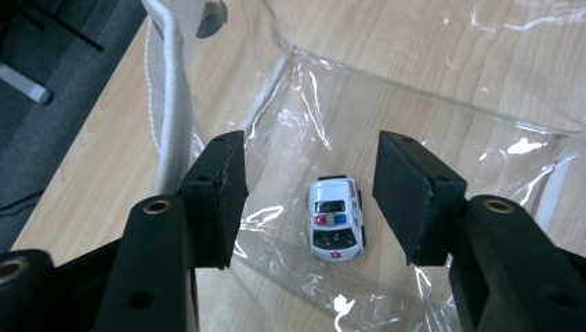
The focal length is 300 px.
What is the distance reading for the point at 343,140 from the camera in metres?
0.259

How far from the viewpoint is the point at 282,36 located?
28.3cm

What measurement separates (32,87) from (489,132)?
166.5 centimetres

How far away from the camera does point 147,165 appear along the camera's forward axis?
12.03 inches

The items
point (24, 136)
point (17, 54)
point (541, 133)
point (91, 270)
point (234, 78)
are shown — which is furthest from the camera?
point (17, 54)

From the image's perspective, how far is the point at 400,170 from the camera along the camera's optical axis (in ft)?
0.308

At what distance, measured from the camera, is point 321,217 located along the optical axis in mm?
208

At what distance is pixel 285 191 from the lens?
26.1cm

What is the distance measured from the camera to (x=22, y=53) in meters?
1.382

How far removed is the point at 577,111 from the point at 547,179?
57mm

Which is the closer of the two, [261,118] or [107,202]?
[261,118]

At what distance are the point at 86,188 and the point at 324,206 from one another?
0.874ft

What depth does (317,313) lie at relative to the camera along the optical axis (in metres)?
0.233

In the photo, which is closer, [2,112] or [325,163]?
[325,163]

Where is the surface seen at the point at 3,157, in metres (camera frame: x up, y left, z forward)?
(0.037, 1.227, 1.262)

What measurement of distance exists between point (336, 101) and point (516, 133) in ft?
0.464

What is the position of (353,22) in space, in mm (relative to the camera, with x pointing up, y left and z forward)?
(135, -57, 282)

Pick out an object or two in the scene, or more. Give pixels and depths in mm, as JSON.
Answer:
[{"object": "small white toy car", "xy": [336, 219], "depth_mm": 205}]
